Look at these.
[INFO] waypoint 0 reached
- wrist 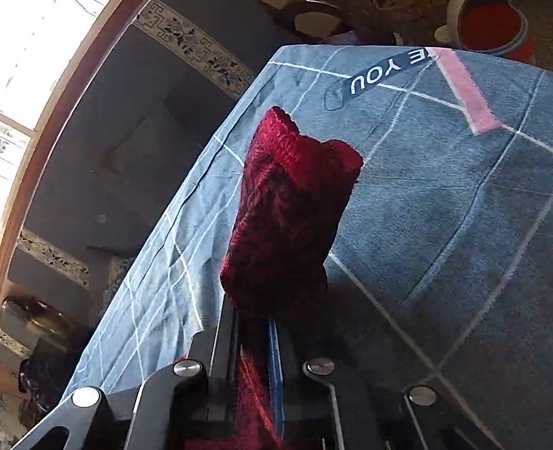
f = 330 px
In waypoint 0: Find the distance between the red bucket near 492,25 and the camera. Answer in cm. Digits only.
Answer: 56.5
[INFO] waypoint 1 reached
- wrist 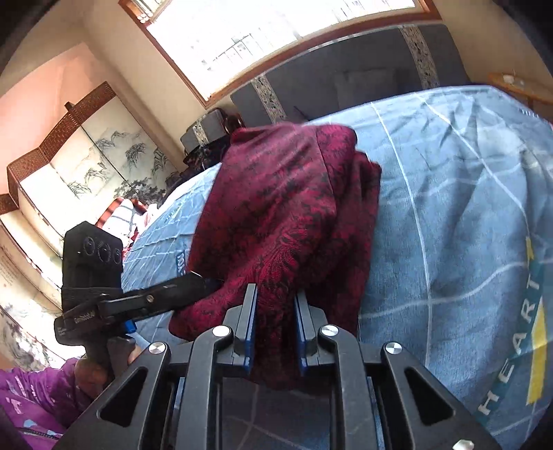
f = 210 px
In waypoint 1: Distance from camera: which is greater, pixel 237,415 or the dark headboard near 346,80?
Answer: dark headboard near 346,80
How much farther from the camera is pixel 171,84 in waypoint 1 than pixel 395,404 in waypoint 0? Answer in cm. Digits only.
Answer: 136.2
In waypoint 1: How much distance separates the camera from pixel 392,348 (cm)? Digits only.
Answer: 6.4
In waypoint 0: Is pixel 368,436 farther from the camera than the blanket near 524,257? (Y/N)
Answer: N
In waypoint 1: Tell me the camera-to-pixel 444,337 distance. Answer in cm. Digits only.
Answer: 9.6
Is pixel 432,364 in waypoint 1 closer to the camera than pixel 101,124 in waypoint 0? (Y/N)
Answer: Y
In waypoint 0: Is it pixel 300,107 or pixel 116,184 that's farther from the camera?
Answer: pixel 116,184
